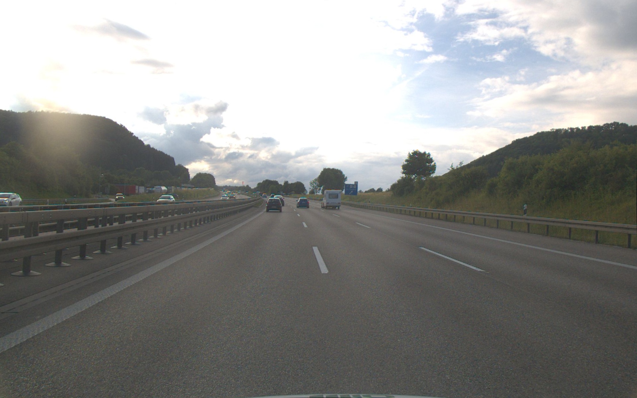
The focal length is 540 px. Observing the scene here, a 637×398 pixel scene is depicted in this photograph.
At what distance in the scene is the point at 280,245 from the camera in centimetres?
1729

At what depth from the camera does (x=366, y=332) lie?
19.9ft

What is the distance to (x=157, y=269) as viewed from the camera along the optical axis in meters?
11.2

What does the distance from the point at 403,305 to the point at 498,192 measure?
41370 mm

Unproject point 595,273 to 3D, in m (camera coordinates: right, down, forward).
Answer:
(5.69, 1.55, 11.20)

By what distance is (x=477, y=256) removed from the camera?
47.4ft

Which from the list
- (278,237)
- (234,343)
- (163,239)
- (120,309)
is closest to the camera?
(234,343)

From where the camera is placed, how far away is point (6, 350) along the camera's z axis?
17.4ft

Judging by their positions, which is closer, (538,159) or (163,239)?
(163,239)

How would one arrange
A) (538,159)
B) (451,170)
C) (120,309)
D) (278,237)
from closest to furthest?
(120,309), (278,237), (538,159), (451,170)

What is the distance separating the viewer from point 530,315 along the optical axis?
23.0 feet

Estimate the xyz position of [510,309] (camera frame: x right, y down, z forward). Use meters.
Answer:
(2.60, 1.51, 7.48)

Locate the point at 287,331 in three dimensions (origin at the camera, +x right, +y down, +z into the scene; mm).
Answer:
(-413, 1479, 6144)

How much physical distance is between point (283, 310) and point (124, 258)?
708 centimetres

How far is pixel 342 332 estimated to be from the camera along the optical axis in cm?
603

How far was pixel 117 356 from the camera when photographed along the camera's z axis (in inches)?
202

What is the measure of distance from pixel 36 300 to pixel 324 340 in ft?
15.1

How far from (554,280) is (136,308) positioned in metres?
7.44

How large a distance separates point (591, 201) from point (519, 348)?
28.8 metres

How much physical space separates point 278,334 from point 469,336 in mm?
2128

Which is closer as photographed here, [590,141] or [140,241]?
[140,241]

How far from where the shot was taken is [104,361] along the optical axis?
5.00 m

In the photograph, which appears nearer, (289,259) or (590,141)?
(289,259)
